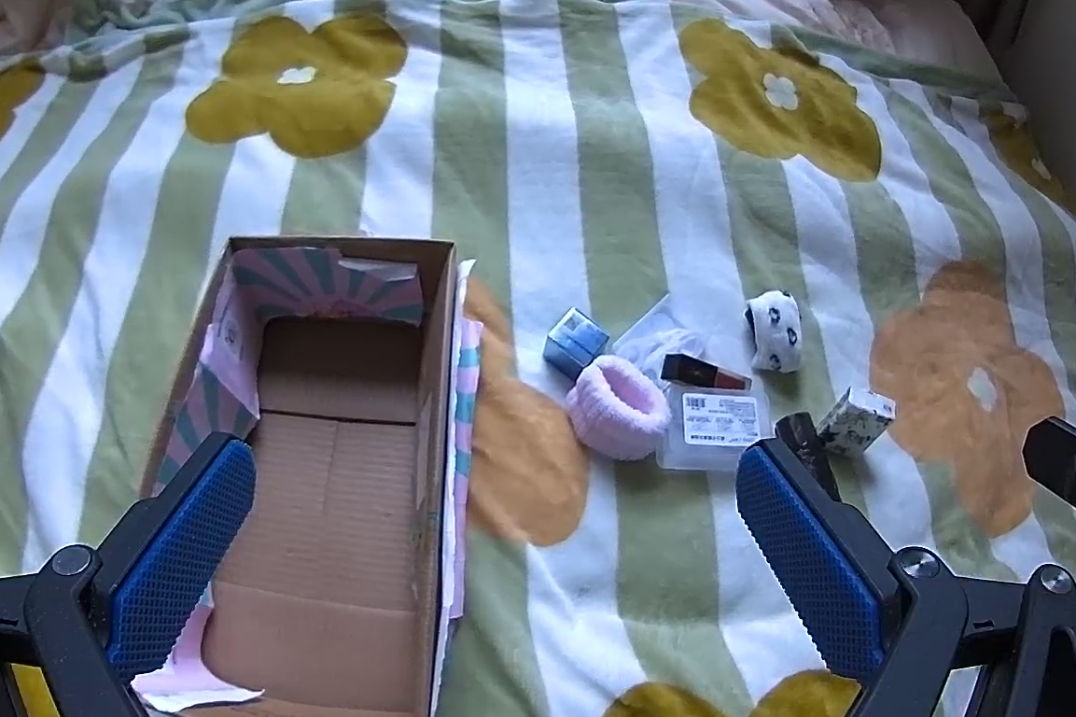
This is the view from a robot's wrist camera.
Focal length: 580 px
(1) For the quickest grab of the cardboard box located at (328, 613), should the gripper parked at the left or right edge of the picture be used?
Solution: Left.
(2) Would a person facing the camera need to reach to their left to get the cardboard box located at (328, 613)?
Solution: No.
